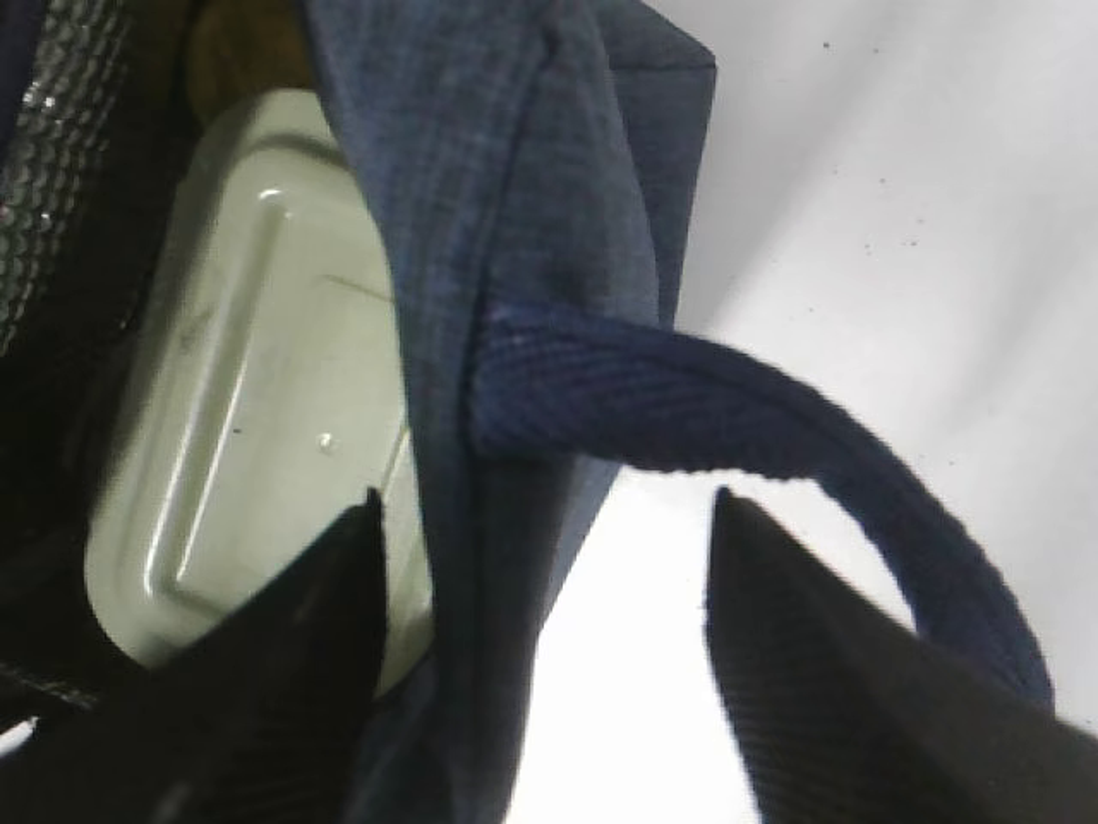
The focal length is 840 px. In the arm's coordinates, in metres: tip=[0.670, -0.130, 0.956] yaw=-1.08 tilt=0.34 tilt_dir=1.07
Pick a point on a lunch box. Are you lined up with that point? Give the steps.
Lunch box: at (258, 395)
Where the gripper would land: (629, 391)
Offset right in the image ≈ -0.076 m
Offset up in the image ≈ 0.012 m
Image right, in the arm's axes = (cos(yaw), sin(yaw)) = (cos(-1.08), sin(-1.08)) = (0.471, -0.882)
Image up, in the arm's axes = (-sin(yaw), cos(yaw)) = (0.882, 0.471)
Move = offset right × image right + offset up × image up = -0.076 × (0.471, -0.882) + 0.012 × (0.882, 0.471) = (-0.025, 0.073) m
Goal = tip + move = (0.670, -0.130) + (-0.025, 0.073) = (0.645, -0.057) m
Distance to move = √((-0.025)² + 0.073²) = 0.077 m
Lined up (within 0.02 m)? 0.077 ≥ 0.02, so no
